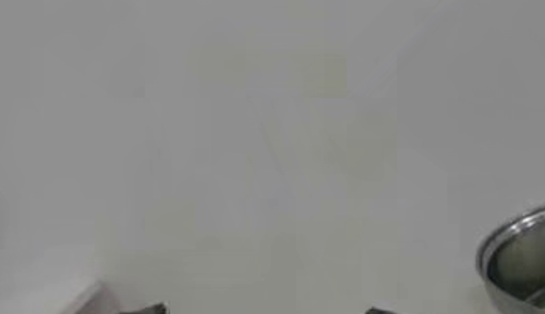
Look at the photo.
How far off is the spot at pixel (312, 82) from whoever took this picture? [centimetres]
Around 71.1 centimetres.

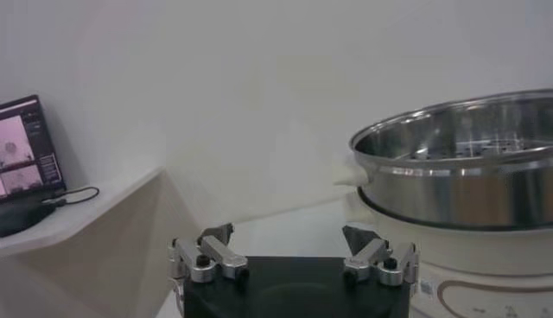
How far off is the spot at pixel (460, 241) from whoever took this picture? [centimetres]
Around 28.2 centimetres.

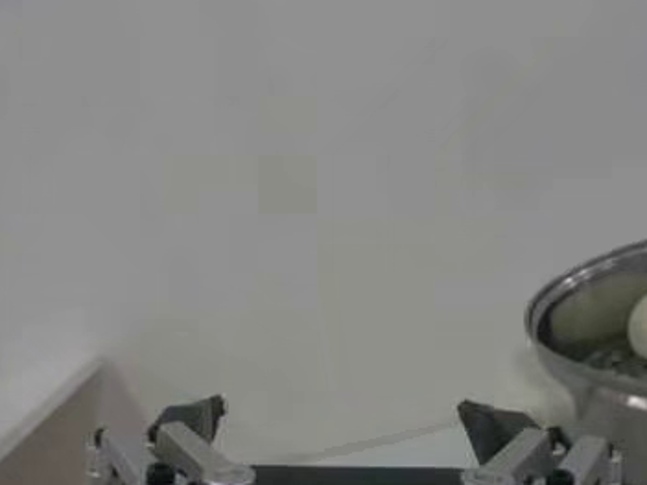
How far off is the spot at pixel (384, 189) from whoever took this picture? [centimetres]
Around 71.6 centimetres.

